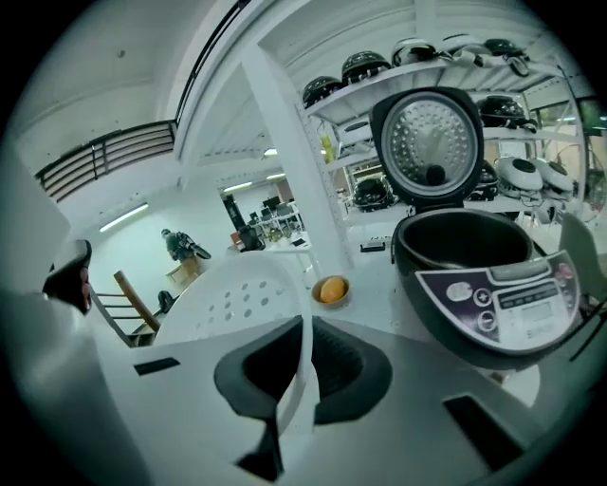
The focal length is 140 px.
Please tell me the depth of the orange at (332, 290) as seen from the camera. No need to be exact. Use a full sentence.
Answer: The estimated depth of the orange at (332, 290) from the camera is 0.40 m.
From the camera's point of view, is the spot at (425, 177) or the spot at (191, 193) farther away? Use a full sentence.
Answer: Seen from the camera, of the spot at (191, 193) and the spot at (425, 177) the further one is the spot at (191, 193).
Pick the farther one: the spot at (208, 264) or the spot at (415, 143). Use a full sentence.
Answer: As for the spot at (208, 264) and the spot at (415, 143), the farther away is the spot at (208, 264).
